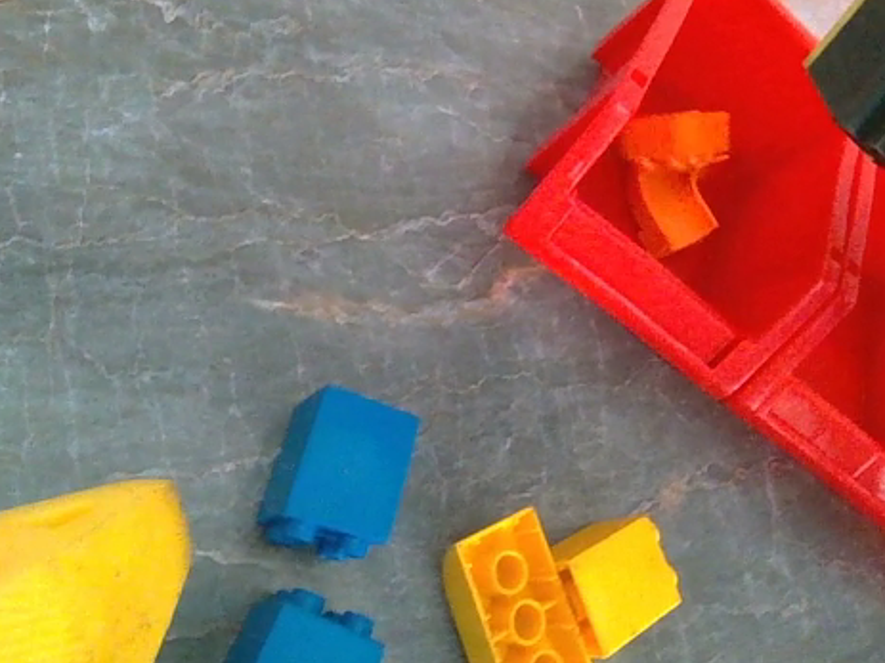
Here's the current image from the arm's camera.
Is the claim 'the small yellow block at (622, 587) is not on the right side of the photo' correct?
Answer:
no
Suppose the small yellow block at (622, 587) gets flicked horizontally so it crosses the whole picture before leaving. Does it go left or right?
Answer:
left
